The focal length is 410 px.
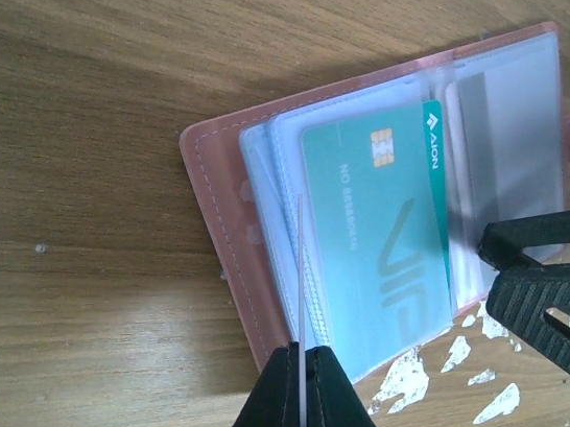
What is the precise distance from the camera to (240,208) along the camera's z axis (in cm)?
12.2

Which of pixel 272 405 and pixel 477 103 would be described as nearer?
pixel 272 405

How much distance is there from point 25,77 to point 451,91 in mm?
123

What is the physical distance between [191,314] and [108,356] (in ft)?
0.081

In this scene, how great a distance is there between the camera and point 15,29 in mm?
93

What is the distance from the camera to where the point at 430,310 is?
0.148 meters

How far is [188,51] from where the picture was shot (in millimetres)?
109

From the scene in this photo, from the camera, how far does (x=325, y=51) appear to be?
12.5 centimetres

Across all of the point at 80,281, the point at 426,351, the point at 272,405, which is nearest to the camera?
the point at 272,405

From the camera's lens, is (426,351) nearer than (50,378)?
No

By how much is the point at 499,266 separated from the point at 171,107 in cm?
13.3

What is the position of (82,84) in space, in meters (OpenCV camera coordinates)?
(-0.048, -0.031, 0.100)

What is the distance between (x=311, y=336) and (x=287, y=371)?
0.159 ft

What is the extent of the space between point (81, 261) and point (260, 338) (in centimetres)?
5.8

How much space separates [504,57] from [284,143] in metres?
0.096

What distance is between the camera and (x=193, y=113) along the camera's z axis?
0.368 ft

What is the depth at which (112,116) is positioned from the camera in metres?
0.104

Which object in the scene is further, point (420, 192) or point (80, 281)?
point (420, 192)

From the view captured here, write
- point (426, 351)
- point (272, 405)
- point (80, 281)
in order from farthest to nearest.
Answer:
1. point (426, 351)
2. point (80, 281)
3. point (272, 405)

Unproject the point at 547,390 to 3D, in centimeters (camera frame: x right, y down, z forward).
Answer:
(14.6, 9.9, 21.7)

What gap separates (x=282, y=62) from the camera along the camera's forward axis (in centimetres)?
12.0

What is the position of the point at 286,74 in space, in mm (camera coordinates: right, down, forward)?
(1, -41, 121)

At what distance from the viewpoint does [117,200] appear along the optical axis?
10.8 cm
